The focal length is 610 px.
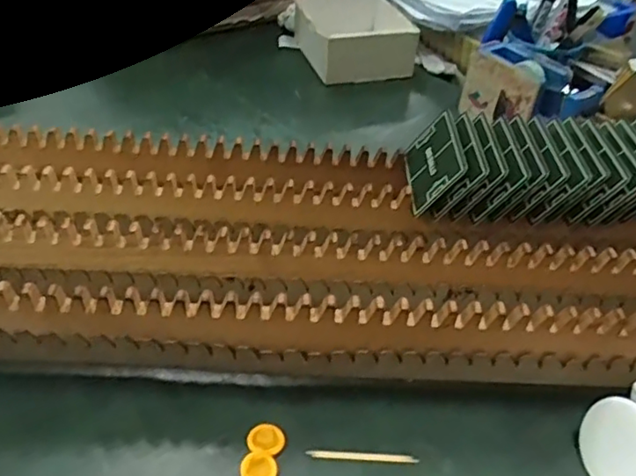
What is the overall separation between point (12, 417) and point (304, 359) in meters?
0.173

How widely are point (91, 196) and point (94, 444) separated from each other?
0.171 meters

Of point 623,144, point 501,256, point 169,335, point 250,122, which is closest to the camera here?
point 169,335

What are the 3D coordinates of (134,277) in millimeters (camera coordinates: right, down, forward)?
(-121, 26, 400)

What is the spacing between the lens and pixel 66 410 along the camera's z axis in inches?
14.28

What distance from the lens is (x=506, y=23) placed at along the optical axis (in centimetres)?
67.1

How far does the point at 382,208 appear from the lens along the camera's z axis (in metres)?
0.433

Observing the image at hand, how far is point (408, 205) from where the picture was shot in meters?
0.438

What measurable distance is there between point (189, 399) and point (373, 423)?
0.376 feet

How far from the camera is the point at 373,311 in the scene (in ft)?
1.141

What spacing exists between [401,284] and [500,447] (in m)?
0.117

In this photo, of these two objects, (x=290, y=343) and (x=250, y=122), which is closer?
(x=290, y=343)

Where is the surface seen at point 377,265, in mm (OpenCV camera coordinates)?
(39, 18, 396)

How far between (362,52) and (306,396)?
439 millimetres

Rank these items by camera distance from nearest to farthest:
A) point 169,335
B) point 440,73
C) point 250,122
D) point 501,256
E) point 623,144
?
1. point 169,335
2. point 501,256
3. point 623,144
4. point 250,122
5. point 440,73

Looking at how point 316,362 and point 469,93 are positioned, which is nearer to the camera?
point 316,362

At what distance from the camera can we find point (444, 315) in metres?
0.351

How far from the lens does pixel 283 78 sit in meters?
0.708

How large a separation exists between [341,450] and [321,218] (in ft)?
0.528

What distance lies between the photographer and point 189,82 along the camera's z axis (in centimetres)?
68.5

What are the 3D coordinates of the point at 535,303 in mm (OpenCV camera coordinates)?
(148, 45, 411)

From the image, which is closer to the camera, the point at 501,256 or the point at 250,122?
the point at 501,256

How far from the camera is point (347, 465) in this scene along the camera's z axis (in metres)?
0.356
